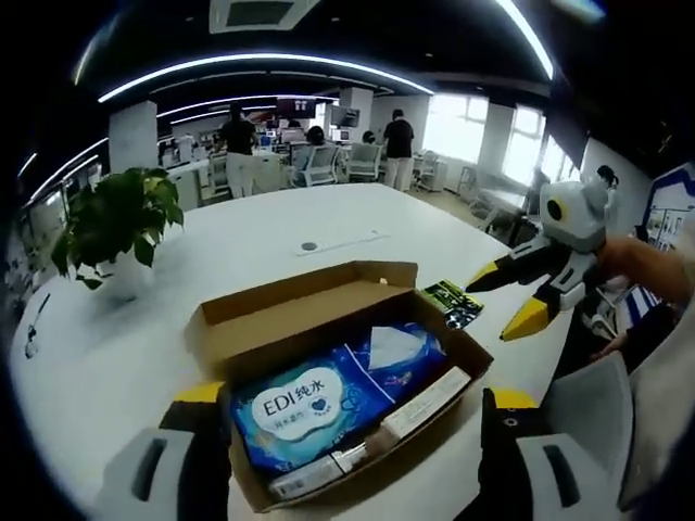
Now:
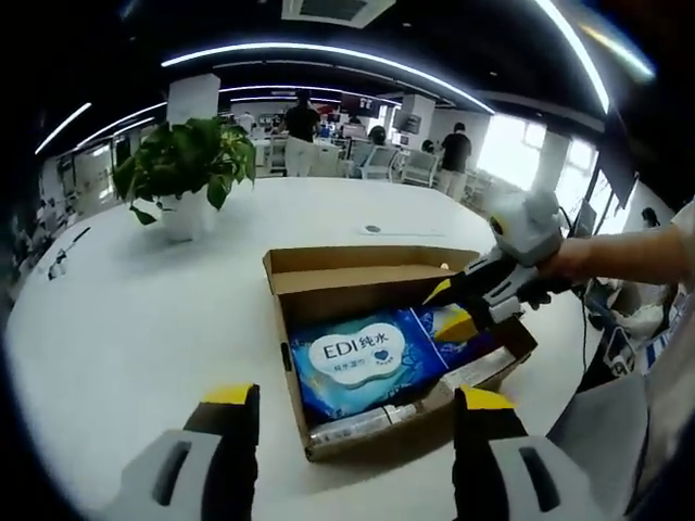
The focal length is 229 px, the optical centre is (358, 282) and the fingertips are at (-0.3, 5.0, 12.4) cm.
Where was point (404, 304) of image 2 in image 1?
[339, 341]
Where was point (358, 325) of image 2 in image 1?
[293, 374]
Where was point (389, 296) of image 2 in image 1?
[323, 335]
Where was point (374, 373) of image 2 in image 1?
[314, 424]
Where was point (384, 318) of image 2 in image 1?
[319, 362]
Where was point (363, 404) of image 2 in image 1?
[310, 454]
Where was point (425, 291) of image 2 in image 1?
[361, 319]
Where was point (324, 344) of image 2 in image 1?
[263, 400]
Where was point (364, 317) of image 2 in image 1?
[298, 364]
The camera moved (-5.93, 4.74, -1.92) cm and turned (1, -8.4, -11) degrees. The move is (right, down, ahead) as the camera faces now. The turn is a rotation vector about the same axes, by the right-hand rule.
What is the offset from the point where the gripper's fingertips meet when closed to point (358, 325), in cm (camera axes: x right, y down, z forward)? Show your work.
Same point in image 1: (293, 374)
Lens distortion: too large to triangulate
Estimated depth: about 27.5 cm
Right of the camera = (x - centre x) * depth / focal length = (358 - 358) * 27.5 / 229 = 0.0 cm
Down from the camera = (y - centre y) * depth / focal length = (325 - 282) * 27.5 / 229 = 5.2 cm
Offset = (right, down, depth) - fingertips = (0.0, 5.2, 27.5) - (-0.3, 5.0, 12.4) = (0.3, 0.2, 15.1) cm
If I closed now, would that point be between the fingertips? no
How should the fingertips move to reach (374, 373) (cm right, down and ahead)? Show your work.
Same point in image 1: (314, 424)
Lens distortion: too large to triangulate
Estimated depth: about 22.2 cm
Right of the camera: about 1.7 cm
Down from the camera: about 9.3 cm
Offset = (right, down, depth) - fingertips = (1.7, 9.3, 22.2) - (-0.3, 5.0, 12.4) = (2.0, 4.3, 9.8) cm
If I closed now, would that point be between the fingertips? no
